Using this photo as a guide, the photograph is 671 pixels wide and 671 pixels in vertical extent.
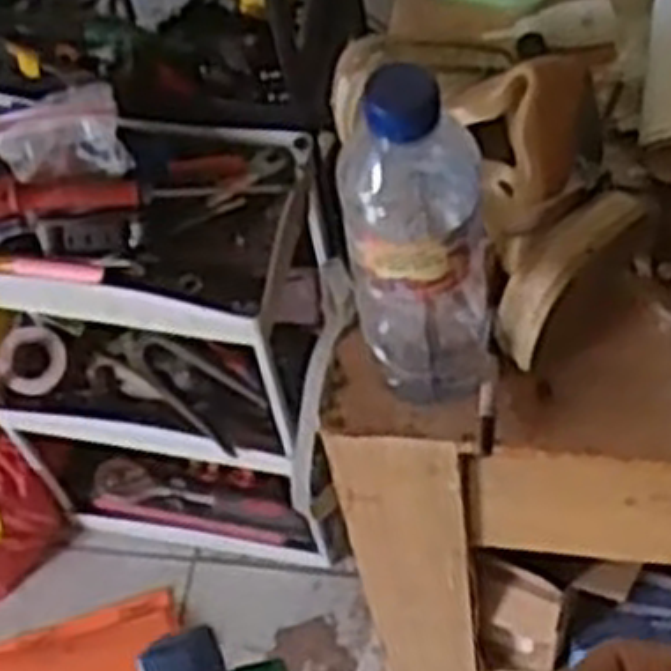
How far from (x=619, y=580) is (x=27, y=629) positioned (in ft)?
2.693

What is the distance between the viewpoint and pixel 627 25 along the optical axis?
33.45 inches

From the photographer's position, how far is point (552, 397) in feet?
2.401

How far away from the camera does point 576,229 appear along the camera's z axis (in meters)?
0.695

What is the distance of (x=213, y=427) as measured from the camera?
4.182 ft

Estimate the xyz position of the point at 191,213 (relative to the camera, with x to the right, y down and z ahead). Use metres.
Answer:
(-0.112, -0.095, 1.075)

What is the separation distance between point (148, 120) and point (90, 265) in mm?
128

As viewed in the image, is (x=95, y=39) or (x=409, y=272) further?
(x=95, y=39)

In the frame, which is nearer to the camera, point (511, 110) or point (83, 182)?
point (511, 110)

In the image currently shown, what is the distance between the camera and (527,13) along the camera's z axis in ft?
2.821

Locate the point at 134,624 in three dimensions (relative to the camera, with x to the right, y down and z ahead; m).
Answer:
(-0.216, 0.311, 1.482)

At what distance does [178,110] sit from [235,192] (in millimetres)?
83

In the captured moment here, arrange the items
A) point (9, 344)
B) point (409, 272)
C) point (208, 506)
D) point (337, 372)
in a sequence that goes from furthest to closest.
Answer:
point (208, 506), point (9, 344), point (337, 372), point (409, 272)

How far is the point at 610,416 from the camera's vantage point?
0.722 m

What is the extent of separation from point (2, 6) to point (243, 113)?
0.237 m

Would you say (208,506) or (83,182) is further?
(208,506)

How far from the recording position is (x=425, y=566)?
2.889 ft

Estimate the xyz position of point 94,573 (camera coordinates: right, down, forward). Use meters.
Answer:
(-0.266, 0.263, 1.526)

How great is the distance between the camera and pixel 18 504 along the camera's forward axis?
1.415 meters

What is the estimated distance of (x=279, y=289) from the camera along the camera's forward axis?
3.451 feet

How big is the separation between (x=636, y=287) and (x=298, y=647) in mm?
819

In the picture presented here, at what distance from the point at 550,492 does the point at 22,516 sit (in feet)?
2.481

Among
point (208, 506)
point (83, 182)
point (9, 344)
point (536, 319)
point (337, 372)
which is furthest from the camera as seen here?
point (208, 506)
